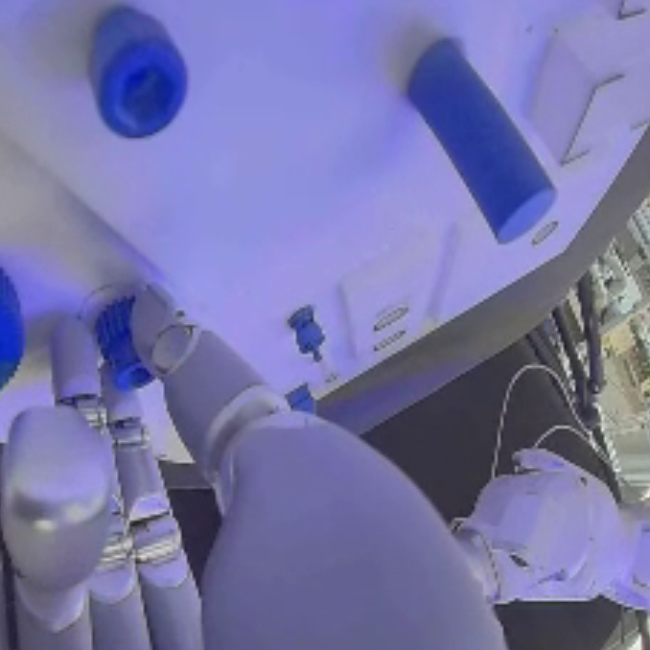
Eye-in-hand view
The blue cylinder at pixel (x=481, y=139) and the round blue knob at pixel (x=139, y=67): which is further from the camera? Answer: the blue cylinder
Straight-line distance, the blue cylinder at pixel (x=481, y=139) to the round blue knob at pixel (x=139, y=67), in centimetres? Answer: 6.8 cm
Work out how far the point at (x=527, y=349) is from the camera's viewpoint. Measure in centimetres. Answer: 80.3 cm
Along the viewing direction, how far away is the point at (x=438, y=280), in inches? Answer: 9.6 in
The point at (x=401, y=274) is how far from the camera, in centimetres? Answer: 20.3 cm
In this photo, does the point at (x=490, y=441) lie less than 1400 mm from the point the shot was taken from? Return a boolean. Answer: true
